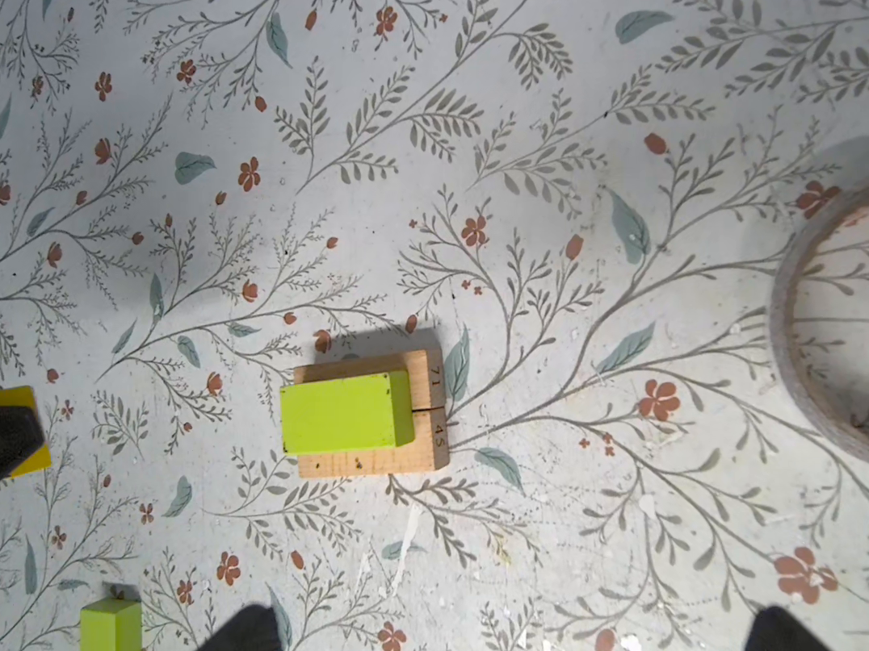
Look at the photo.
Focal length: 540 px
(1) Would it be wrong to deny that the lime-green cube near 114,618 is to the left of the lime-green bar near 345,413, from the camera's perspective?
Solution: yes
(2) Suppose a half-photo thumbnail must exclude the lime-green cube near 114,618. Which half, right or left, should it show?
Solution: right
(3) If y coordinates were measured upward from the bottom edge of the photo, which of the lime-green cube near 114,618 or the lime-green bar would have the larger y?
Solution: the lime-green bar
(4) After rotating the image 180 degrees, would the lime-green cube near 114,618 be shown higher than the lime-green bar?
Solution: yes
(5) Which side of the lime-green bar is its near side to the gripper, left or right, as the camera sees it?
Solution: right
